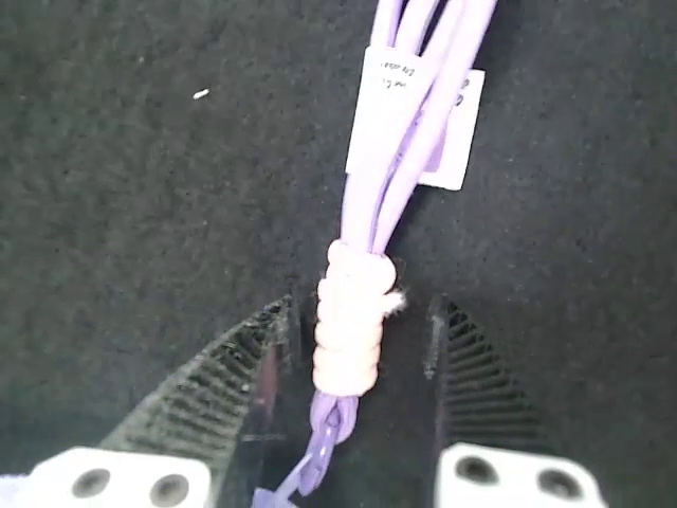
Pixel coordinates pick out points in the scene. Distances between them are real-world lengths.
The spot at pixel <637, 78> and the spot at pixel <569, 135> sit about 0.8 inches from each other.
From the viewpoint of this photo, the spot at pixel <637, 78> is 4.5 inches away.
The camera sees the spot at pixel <96, 140> at a depth of 4.9 inches.
Measured point to point, the spot at pixel <141, 324> and the spot at pixel <328, 339> are 2.0 inches apart.
Along the camera's viewing axis, the spot at pixel <261, 256> is 5.0 inches out.
The picture puts the spot at pixel <328, 339> at a depth of 4.7 inches.
